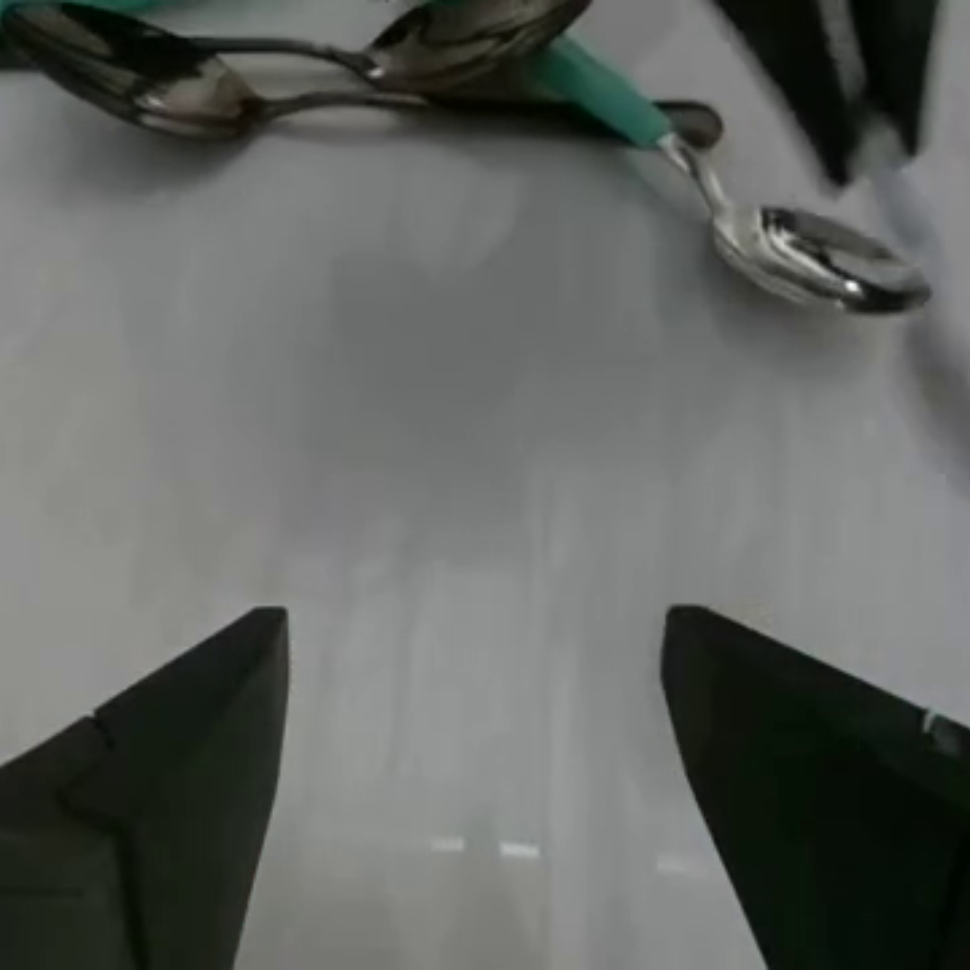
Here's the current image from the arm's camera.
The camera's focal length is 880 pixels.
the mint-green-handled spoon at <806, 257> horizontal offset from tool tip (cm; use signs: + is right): +9.4
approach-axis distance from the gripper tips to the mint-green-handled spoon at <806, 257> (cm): 12.9
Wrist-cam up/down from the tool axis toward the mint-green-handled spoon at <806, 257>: up
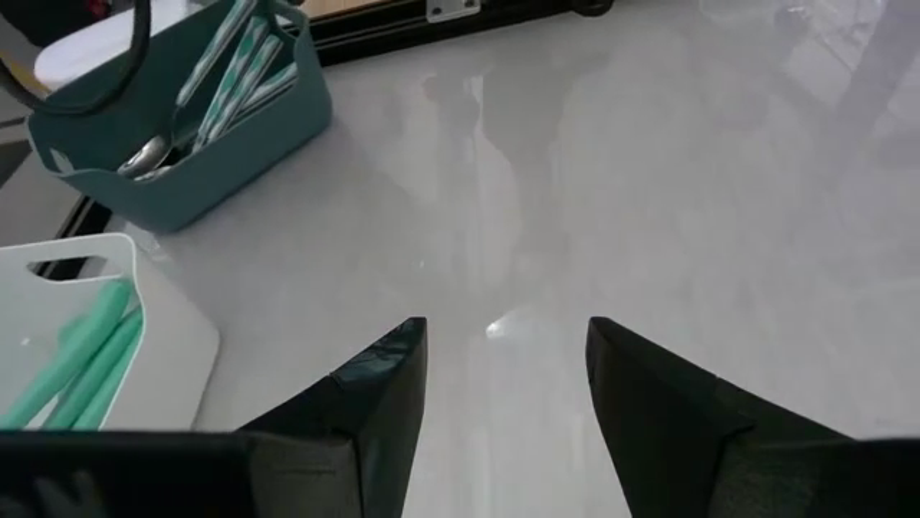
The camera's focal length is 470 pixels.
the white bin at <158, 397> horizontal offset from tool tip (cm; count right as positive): -16.2
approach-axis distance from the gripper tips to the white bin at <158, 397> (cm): 9.5
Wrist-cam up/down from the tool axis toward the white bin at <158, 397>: down
